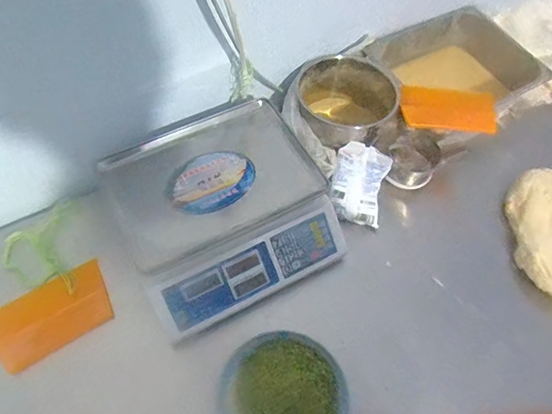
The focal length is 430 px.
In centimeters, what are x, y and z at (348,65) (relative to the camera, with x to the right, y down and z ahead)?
(15.3, -29.6, 89.5)

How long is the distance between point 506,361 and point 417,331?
156 mm

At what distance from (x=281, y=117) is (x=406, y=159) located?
286mm

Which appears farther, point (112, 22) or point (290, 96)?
point (290, 96)

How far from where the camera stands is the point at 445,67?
3.544ft

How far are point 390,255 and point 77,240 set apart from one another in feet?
1.878

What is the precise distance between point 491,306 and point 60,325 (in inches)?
29.63

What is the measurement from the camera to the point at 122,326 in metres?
0.754

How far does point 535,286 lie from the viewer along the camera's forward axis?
2.535 feet

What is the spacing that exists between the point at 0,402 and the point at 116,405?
17.0 cm

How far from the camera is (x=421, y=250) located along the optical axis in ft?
2.622

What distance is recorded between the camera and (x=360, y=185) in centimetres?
79.4

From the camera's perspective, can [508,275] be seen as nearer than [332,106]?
Yes

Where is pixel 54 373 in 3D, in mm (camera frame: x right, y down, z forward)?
(-365, 275, 704)

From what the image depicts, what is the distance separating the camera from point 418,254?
79.7cm

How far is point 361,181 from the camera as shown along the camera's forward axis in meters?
0.797

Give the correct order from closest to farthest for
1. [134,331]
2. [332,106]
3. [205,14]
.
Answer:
[205,14] < [134,331] < [332,106]

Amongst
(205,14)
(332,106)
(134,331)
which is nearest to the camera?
(205,14)

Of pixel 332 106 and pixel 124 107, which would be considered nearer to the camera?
pixel 124 107

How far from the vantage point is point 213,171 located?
0.727 metres

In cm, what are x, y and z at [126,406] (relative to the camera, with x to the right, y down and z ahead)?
(-25.1, 33.6, 72.0)

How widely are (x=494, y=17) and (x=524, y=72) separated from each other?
0.207 meters

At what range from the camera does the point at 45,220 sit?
78.3cm
